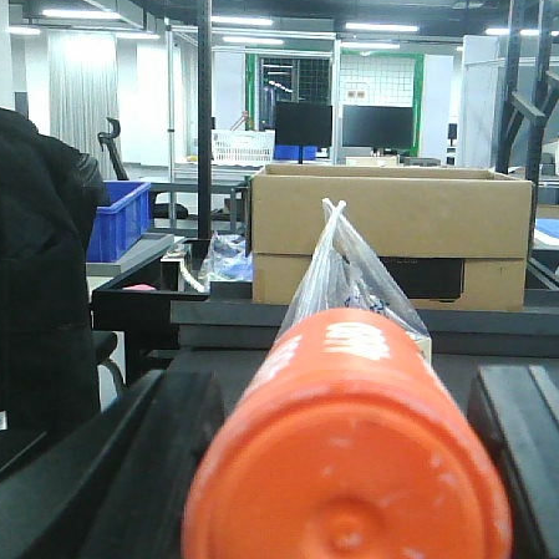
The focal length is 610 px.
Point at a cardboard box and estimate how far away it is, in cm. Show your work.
Position in the image: (447, 229)
Edge pixels: (251, 232), (526, 241)
Apparent span = sqrt((526 - 251)^2 + (241 - 232)^2) = 275 px
Actual span ≈ 43.9 cm
Distance = focal length * actual span / apparent span = 610 * 43.9 / 275 = 97.4 cm
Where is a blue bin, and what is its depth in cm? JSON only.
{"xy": [121, 222], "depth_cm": 154.2}
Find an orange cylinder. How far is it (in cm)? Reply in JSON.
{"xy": [345, 456], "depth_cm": 7.6}
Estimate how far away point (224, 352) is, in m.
0.966
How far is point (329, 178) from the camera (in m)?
0.944
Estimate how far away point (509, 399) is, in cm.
9.1
